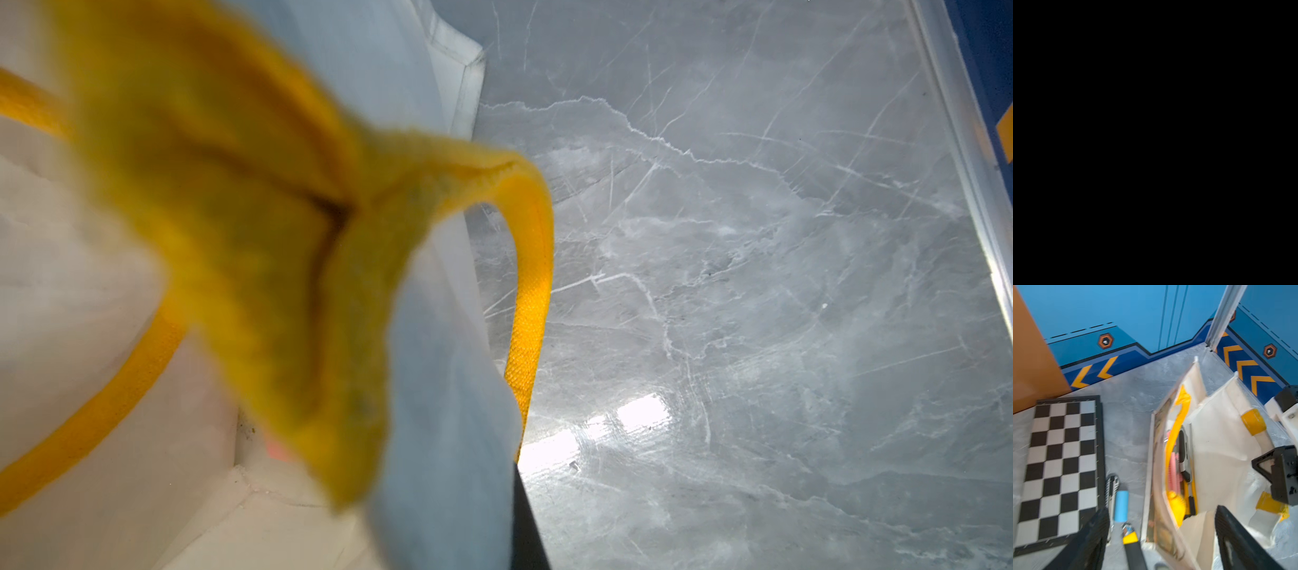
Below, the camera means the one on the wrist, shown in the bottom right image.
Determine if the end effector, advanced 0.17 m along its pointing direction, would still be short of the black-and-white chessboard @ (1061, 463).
Yes

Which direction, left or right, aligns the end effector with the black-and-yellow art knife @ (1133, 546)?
Left

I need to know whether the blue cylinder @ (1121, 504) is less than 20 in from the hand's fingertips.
Yes

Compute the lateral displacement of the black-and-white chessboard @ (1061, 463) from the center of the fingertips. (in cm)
23.1 cm left

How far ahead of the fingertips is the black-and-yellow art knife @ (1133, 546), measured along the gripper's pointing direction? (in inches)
About 5.2 in

